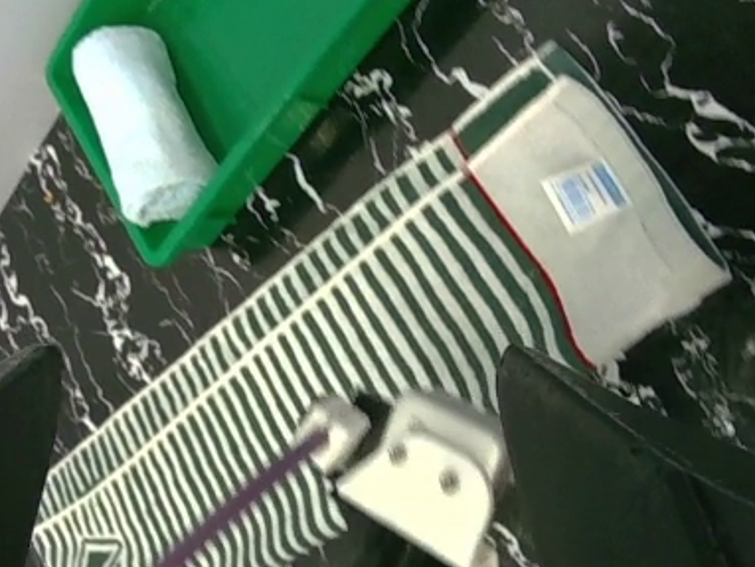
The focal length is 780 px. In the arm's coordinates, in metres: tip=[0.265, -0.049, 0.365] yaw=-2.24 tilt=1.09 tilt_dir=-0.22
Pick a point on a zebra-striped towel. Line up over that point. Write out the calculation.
Zebra-striped towel: at (418, 289)
Going straight down, the gripper lands at: (704, 321)
Gap right in the picture ≈ -0.173 m
Gap up in the picture ≈ 0.021 m
Picture right, in the arm's axes = (cos(yaw), sin(yaw)) = (cos(-2.24), sin(-2.24)) = (-0.620, -0.784)
Picture up, in the arm's axes = (-sin(yaw), cos(yaw)) = (0.784, -0.620)
Move = gap right × picture right + gap up × picture up = -0.173 × (-0.620, -0.784) + 0.021 × (0.784, -0.620) = (0.124, 0.123) m
New position = tip + move = (0.265, -0.049) + (0.124, 0.123) = (0.389, 0.074) m
Length of the move = √(0.124² + 0.123²) = 0.175 m
Already lined up (within 0.02 m)? 0.175 ≥ 0.02, so no
